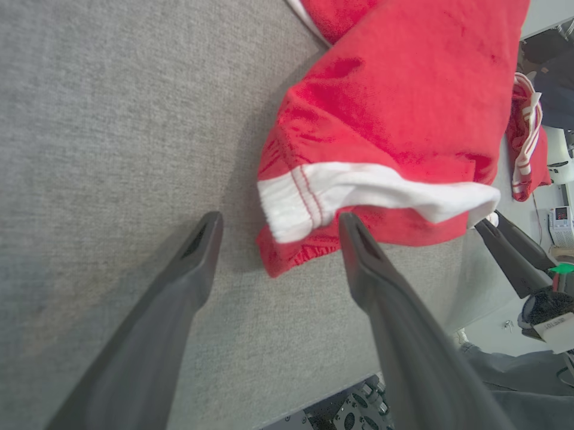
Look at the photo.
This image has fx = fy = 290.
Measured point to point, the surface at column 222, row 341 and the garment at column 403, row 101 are 13.1 centimeters apart.
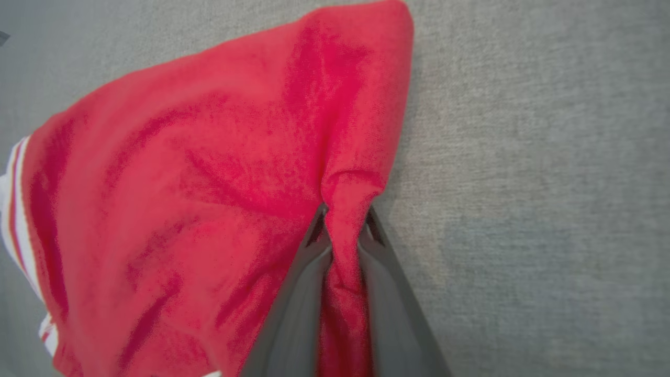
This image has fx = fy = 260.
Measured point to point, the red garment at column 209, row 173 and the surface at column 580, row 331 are 15.6 centimeters apart.
